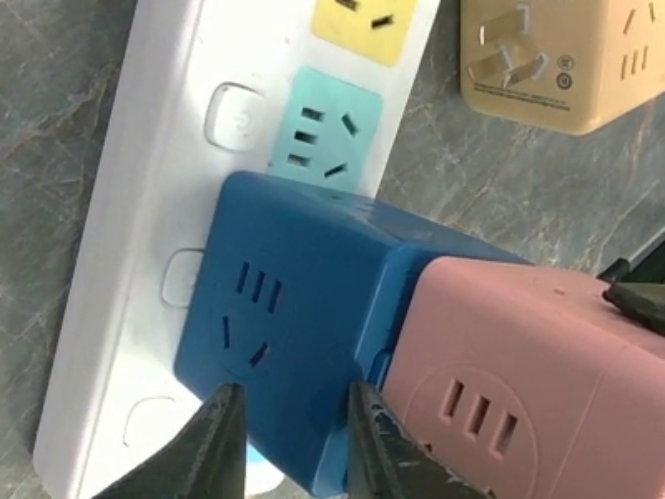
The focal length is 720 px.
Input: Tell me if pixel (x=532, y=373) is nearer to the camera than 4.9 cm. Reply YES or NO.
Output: NO
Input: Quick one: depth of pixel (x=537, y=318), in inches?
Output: Its depth is about 4.9 in.
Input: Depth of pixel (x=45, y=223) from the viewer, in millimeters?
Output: Roughly 183 mm.
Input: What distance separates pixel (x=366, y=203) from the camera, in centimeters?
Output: About 19.2 cm from the camera.
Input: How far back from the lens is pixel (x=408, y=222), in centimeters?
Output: 17.9 cm, roughly.
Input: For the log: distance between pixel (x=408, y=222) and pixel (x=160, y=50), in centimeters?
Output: Estimated: 7.1 cm.
